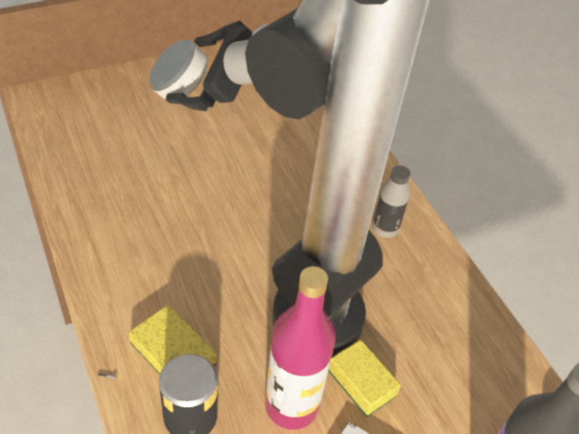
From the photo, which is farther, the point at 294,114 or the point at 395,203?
the point at 395,203

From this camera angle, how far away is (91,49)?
4.685ft

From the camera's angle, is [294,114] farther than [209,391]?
No

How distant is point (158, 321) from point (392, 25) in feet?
1.912

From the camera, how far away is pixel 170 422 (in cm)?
94.3

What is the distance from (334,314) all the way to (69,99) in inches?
27.98

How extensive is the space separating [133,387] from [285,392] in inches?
9.24

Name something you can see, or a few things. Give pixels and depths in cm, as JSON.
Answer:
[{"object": "sponge", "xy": [168, 339], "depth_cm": 103.8}, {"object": "bottle", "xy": [392, 202], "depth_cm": 116.7}, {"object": "can", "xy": [178, 69], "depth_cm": 96.5}]

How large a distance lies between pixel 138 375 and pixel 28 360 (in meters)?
1.073

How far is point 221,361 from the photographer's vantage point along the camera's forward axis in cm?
105.5

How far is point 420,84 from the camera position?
2876 millimetres

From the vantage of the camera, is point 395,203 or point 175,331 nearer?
point 175,331

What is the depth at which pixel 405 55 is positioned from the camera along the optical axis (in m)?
0.702

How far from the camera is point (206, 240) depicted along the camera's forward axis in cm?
119.8

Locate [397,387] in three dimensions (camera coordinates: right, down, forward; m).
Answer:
(0.149, 0.235, 1.012)

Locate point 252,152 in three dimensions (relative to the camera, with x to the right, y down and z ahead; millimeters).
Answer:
(-69, -118, 1340)

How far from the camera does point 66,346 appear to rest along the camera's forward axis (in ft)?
6.570

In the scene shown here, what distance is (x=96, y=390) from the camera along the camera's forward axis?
3.311 feet
